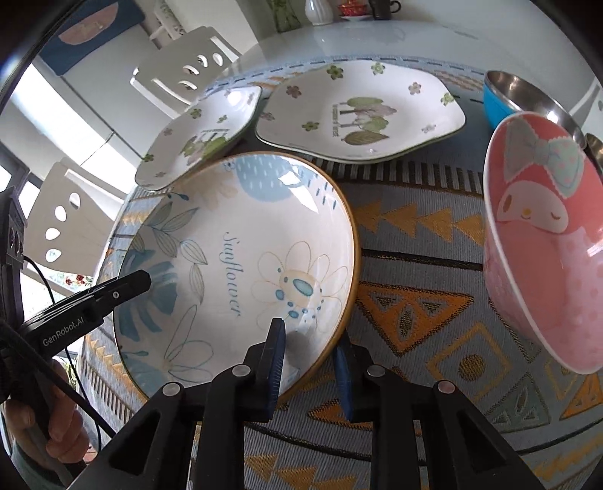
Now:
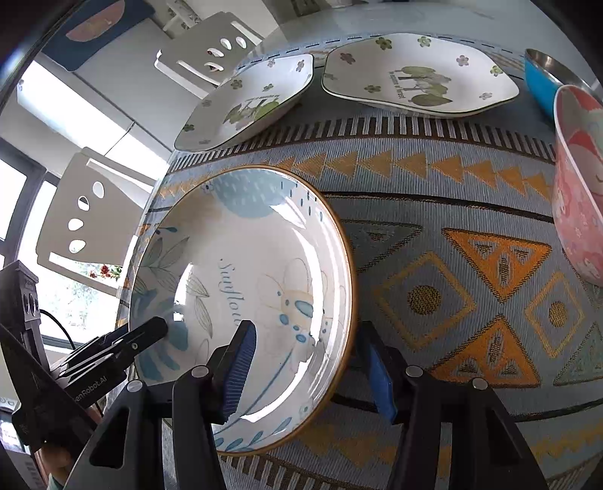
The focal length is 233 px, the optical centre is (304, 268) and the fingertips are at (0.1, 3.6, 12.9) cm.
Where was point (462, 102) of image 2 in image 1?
[401, 137]
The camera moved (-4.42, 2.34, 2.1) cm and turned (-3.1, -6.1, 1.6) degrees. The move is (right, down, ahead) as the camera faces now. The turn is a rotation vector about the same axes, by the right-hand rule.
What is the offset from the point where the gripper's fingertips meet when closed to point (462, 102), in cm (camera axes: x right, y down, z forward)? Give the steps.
In image 1: (401, 137)
Lens distortion: too large to triangulate
Depth by eye ≈ 13.0 cm
Right of the camera ≈ 14.1 cm
Down from the camera ≈ -14.8 cm
From the fingertips = (right, down, depth) - fingertips = (14.1, -14.8, 13.0) - (0.1, 3.6, 12.9) = (14.0, -18.4, 0.1) cm
If I closed now, would that point be between the fingertips? no
